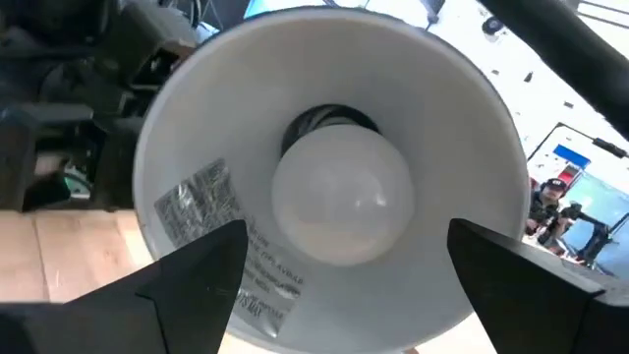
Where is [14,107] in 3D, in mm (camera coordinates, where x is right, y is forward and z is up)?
(-131, 136, 31)

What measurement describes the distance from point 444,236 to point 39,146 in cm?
17.8

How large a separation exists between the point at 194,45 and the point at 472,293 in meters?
0.217

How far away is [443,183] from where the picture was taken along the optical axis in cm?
13.0

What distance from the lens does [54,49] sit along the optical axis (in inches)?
8.29

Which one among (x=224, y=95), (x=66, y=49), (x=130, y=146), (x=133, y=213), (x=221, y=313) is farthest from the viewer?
(x=133, y=213)

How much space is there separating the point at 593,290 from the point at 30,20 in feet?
1.036

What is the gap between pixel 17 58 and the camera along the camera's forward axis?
8.18 inches

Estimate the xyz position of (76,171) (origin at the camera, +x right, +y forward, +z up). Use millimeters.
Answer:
(-132, 171, 4)

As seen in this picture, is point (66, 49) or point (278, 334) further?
point (66, 49)

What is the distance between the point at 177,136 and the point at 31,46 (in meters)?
0.186

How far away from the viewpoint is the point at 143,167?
0.353ft

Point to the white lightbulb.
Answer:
(342, 197)

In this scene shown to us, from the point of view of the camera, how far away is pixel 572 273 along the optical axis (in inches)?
2.61

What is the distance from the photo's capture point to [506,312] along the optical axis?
0.258 feet

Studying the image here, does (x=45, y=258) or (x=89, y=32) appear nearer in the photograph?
(x=89, y=32)

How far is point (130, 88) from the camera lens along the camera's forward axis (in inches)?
8.02

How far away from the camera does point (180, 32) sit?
0.678 feet
